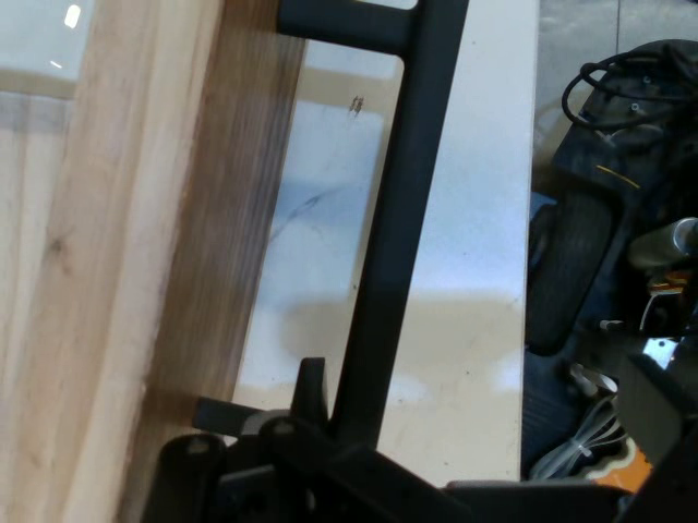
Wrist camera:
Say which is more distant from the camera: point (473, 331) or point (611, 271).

point (611, 271)

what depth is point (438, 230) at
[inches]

about 10.4 inches

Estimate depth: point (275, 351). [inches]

about 10.4 inches

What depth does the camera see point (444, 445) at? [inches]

about 10.2 inches

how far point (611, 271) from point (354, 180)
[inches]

about 18.7 inches

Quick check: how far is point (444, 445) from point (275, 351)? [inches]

about 3.0 inches

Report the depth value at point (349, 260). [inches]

about 10.4 inches

